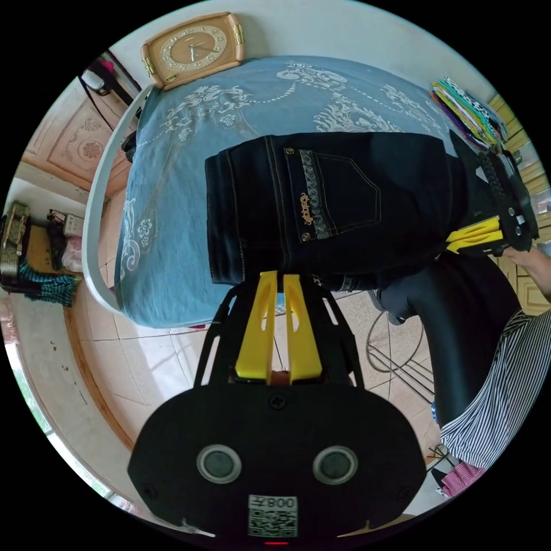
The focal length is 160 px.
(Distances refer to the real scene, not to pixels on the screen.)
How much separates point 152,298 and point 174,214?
22.9 cm

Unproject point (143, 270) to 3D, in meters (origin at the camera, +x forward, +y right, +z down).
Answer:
(0.347, -0.363, -0.029)

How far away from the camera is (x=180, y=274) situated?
35.2 cm

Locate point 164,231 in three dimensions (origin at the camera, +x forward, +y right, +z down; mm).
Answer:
(354, -300, -134)

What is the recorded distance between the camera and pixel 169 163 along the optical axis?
0.359m

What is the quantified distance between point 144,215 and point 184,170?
17.7cm

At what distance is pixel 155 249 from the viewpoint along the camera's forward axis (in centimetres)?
35.2

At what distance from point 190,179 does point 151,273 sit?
279 mm

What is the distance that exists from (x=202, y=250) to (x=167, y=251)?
0.106 metres

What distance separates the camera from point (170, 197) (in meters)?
0.356

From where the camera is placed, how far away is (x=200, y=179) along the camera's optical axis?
1.175ft

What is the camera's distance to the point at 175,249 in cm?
35.3

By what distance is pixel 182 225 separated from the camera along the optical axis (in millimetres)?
354

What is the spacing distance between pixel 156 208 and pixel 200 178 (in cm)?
15.0

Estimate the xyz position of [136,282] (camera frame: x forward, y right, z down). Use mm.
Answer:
(342, -390, 3)

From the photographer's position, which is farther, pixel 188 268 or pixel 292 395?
pixel 188 268

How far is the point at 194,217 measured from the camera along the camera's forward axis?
35.5 centimetres

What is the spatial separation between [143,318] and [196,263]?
0.230m

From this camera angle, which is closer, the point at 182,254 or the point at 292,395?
the point at 292,395

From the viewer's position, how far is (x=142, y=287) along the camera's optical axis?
13.56 inches
